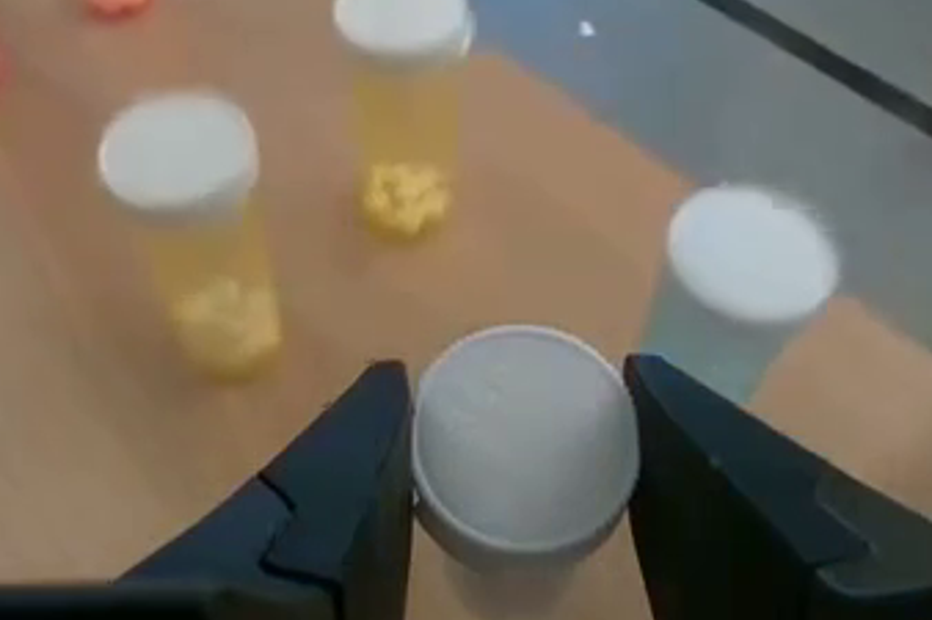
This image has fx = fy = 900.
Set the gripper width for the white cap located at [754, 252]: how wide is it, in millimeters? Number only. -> 27
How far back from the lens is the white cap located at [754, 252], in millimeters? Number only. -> 142
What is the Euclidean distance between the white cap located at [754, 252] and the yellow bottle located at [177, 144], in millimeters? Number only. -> 97
